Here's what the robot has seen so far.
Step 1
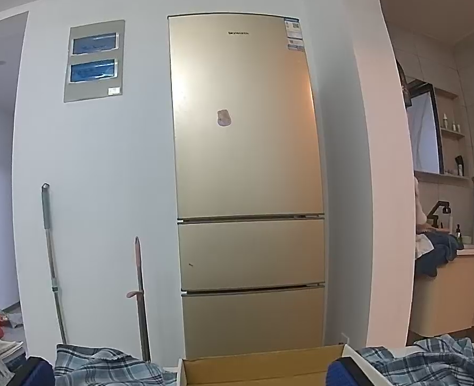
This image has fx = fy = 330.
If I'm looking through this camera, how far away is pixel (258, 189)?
About 44.0 in.

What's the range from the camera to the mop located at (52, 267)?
About 56.8 in.

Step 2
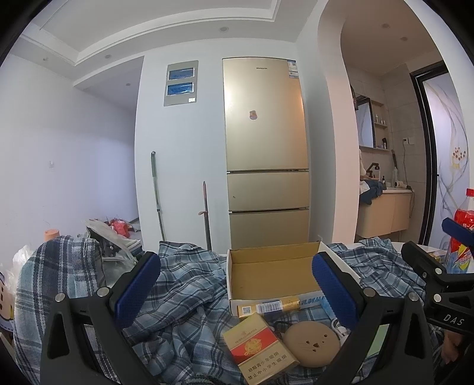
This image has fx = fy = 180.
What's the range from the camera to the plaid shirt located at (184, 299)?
About 10.1 in.

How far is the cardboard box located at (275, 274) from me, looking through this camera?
About 14.4 in.

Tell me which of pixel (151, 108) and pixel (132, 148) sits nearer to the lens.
Pixel (151, 108).

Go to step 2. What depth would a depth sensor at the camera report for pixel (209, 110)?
About 58.8 in.

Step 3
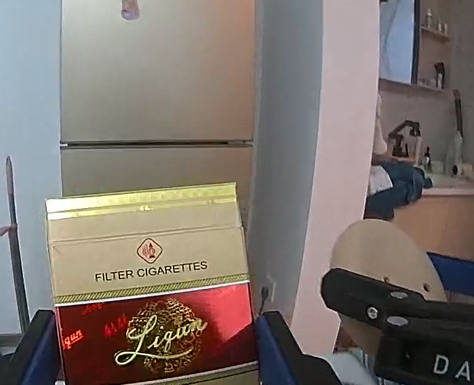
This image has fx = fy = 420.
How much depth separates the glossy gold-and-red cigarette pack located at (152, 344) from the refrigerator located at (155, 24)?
About 34.6 in.

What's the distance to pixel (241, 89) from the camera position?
About 43.5 in.

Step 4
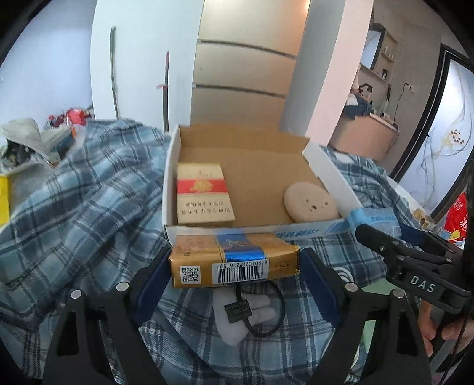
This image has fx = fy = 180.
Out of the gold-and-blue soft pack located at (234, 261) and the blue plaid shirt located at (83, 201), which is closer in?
The gold-and-blue soft pack.

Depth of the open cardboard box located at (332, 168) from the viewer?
About 10.1 in.

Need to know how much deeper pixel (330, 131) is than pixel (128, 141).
About 34.9 in.

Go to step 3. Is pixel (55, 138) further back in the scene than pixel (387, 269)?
Yes.

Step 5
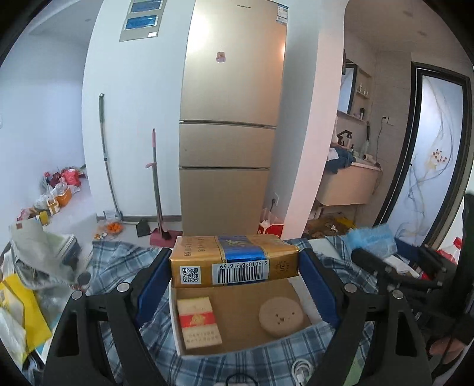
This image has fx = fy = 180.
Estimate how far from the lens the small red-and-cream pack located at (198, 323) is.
About 8.9 in.

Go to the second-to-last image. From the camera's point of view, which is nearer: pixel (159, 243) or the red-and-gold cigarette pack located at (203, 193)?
Pixel (159, 243).

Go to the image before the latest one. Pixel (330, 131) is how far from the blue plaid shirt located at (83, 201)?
About 55.1 in.

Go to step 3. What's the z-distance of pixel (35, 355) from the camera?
About 3.3 in.

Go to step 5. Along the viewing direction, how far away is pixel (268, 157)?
About 39.8 in.

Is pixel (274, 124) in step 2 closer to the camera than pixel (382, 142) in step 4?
Yes.

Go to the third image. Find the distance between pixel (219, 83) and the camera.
About 42.4 in.

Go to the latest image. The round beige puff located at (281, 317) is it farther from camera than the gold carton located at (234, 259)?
Yes.

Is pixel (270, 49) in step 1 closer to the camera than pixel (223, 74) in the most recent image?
No.

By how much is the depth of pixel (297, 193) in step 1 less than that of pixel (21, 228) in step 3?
12.3 in.

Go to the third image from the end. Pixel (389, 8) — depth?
About 73.3 in.

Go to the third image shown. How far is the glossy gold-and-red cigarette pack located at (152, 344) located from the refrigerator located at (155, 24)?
About 39.7 in.

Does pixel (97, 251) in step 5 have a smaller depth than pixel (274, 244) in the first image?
Yes.

